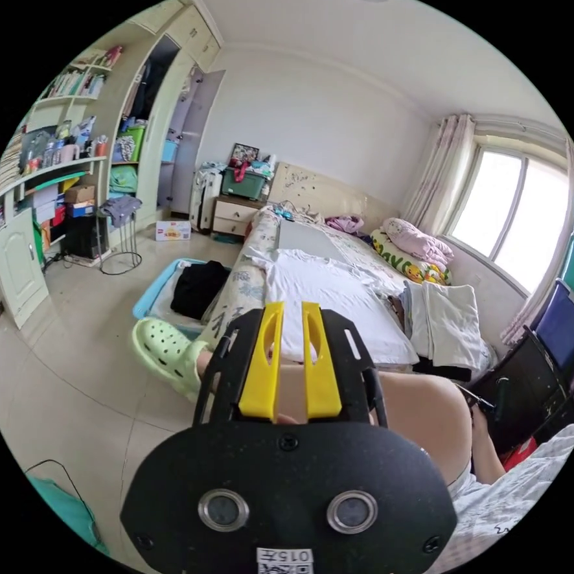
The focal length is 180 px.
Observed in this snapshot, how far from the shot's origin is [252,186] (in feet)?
6.480

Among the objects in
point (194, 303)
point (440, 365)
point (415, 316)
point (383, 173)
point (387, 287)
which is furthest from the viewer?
point (383, 173)

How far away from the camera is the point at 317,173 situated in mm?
2182

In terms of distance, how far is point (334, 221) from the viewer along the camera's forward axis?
226.6 cm

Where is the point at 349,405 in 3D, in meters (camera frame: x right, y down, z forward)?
(0.023, 0.044, 0.057)

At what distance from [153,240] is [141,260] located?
45.7 centimetres

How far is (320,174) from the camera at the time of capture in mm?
2182

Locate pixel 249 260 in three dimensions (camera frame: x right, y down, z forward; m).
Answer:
(-0.164, -0.119, 0.790)

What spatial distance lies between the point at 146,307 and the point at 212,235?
5.029ft

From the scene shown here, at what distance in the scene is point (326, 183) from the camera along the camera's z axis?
7.331 ft

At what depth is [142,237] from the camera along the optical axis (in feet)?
5.439

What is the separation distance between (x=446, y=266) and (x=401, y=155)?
1.826 m

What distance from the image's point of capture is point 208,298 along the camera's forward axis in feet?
2.640

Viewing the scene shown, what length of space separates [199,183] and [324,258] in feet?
5.541

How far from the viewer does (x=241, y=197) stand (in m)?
2.045

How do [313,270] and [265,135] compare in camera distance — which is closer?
[313,270]

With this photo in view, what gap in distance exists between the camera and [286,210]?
6.421 feet

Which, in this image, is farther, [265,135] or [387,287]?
[265,135]

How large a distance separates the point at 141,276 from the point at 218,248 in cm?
88.4

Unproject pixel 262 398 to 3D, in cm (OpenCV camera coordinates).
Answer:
(-1.0, 4.2, 6.1)

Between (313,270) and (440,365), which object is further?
(313,270)

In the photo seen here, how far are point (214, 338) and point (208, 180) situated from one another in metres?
1.971

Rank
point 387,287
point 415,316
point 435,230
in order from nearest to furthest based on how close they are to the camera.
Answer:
point 415,316 → point 387,287 → point 435,230
